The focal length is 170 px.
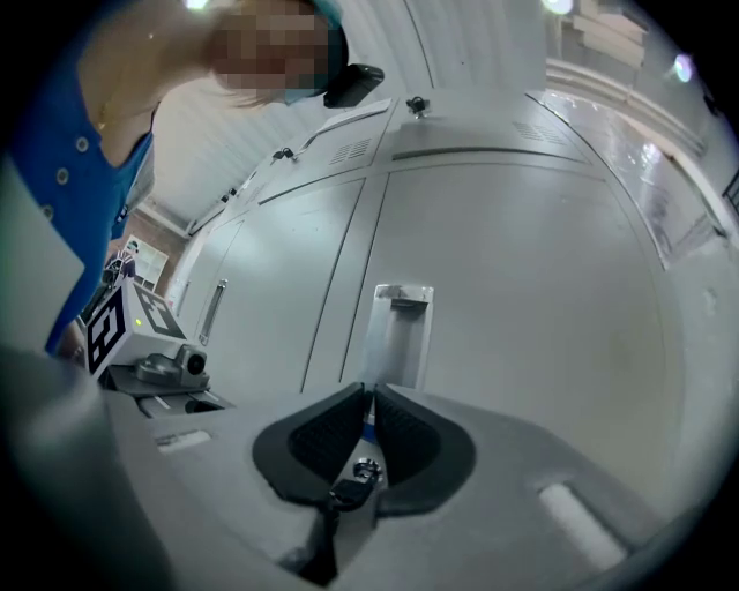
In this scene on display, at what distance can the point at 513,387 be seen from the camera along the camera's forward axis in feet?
0.251

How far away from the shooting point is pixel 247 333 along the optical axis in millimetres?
170

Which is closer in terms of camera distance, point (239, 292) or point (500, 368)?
point (500, 368)

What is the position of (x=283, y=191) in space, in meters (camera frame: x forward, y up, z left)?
(0.277, 0.195, 0.163)

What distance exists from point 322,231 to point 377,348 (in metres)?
0.134

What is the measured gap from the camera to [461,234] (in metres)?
0.121

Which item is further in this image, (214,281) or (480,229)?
(214,281)

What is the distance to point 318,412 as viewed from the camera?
6.6 cm

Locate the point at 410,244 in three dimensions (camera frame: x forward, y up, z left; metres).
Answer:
(0.134, 0.041, -0.031)

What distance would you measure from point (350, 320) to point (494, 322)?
3.86 inches

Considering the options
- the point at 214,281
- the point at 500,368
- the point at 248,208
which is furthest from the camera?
the point at 248,208

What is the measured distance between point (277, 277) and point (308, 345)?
0.306 feet

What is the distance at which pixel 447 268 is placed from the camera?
11.6 cm

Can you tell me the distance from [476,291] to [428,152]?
18.0cm

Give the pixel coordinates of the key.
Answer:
(350, 487)

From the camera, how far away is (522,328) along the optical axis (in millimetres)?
85

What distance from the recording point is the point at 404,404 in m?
0.080

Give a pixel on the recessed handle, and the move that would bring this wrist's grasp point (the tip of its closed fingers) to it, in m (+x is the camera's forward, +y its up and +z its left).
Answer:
(403, 328), offset (0.016, 0.029, -0.030)

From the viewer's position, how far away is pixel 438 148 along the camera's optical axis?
0.537ft
